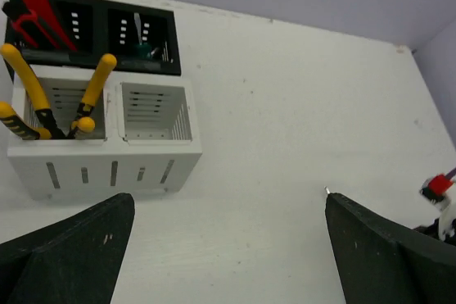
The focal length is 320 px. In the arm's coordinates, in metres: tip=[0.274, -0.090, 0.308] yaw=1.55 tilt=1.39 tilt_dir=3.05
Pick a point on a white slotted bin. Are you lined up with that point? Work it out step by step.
White slotted bin: at (143, 147)
Where the gripper would land, going straight down: (143, 284)
Error right in the picture: about -0.033 m
Error up in the picture: about 0.117 m
Picture right, in the arm's axes = (cos(yaw), sin(yaw)) = (cos(1.55), sin(1.55)) = (0.021, 1.000)
Picture up, in the arm's axes = (-sin(yaw), cos(yaw)) = (-1.000, 0.021)
Move = error right * picture right + error up * picture up = -0.033 * (0.021, 1.000) + 0.117 * (-1.000, 0.021) = (-0.118, -0.031) m
New position = tip + move = (0.274, -0.090) + (-0.118, -0.031) = (0.156, -0.121) m
Length of the move = sqrt((-0.118)^2 + (-0.031)^2) = 0.122 m
Lined up (within 0.02 m)? 0.122 >= 0.02, so no
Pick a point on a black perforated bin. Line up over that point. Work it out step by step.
Black perforated bin: at (101, 26)
Where the gripper would land, going straight down: (143, 284)
Error right in the picture: about -0.105 m
Error up in the picture: about 0.269 m
Picture right, in the arm's axes = (cos(yaw), sin(yaw)) = (cos(1.55), sin(1.55)) = (0.021, 1.000)
Picture up, in the arm's axes = (-sin(yaw), cos(yaw)) = (-1.000, 0.021)
Move = error right * picture right + error up * picture up = -0.105 * (0.021, 1.000) + 0.269 * (-1.000, 0.021) = (-0.271, -0.099) m
New position = tip + move = (0.274, -0.090) + (-0.271, -0.099) = (0.003, -0.189) m
Length of the move = sqrt((-0.271)^2 + (-0.099)^2) = 0.289 m
Lined up before the move (within 0.02 m)? 0.289 >= 0.02, so no
